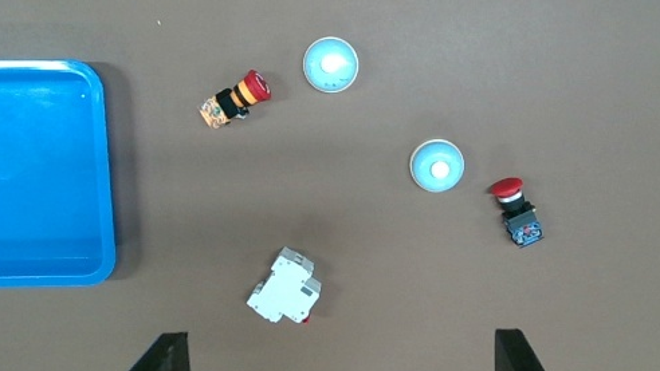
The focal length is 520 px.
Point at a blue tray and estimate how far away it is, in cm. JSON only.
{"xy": [28, 213], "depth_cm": 62.9}
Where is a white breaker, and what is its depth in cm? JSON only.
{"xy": [287, 293], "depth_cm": 60.7}
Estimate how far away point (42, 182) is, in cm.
62.3
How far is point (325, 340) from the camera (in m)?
0.658
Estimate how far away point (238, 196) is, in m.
0.630
